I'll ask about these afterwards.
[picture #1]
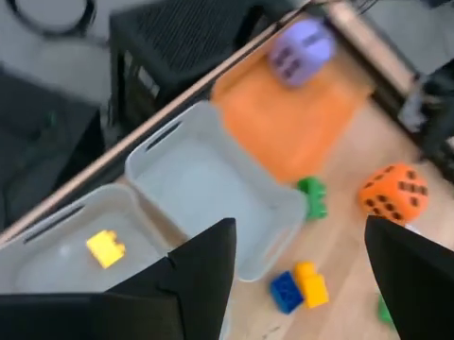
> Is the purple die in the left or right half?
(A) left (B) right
(B)
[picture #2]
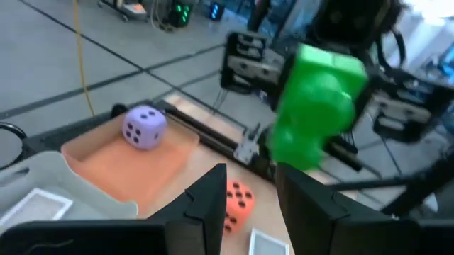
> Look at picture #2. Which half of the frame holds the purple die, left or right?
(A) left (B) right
(A)
